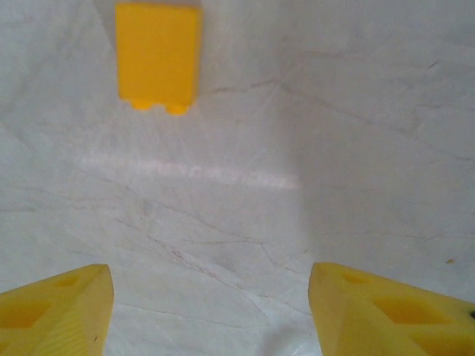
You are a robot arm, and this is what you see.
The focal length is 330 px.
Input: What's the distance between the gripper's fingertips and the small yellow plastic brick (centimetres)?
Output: 8.5 centimeters
